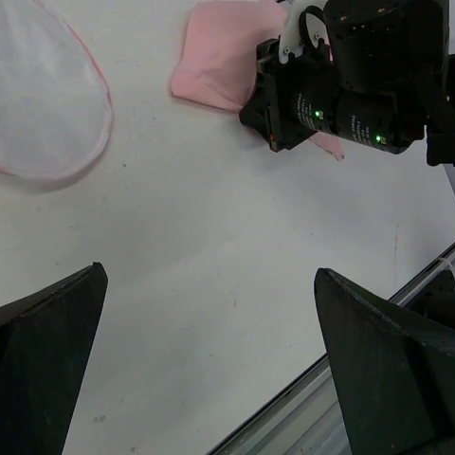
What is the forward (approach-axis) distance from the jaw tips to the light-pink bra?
20.9 centimeters
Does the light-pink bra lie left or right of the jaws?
left
